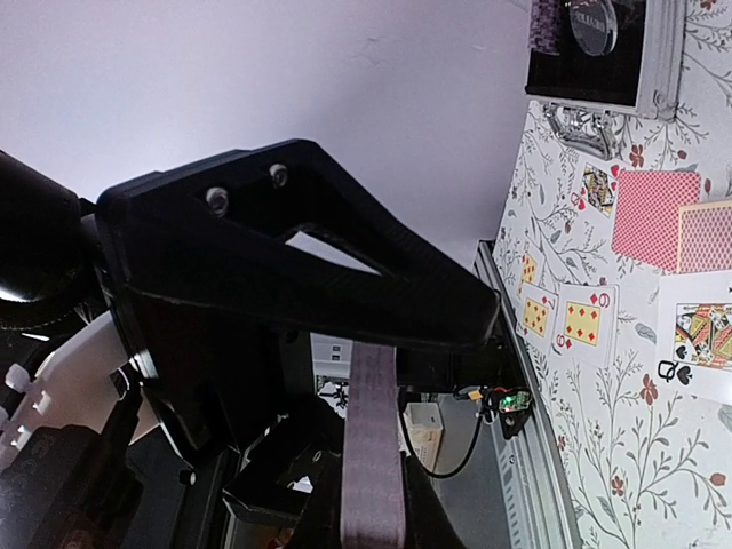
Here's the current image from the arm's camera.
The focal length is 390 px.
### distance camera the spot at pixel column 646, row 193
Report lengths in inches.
8.6 in

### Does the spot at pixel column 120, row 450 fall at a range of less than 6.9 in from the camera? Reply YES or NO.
YES

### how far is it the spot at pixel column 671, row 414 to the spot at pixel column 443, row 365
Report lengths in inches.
10.9 in

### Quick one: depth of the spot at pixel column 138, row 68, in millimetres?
447 mm

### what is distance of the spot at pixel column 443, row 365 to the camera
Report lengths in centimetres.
43.4 cm

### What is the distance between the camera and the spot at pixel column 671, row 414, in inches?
6.9 in

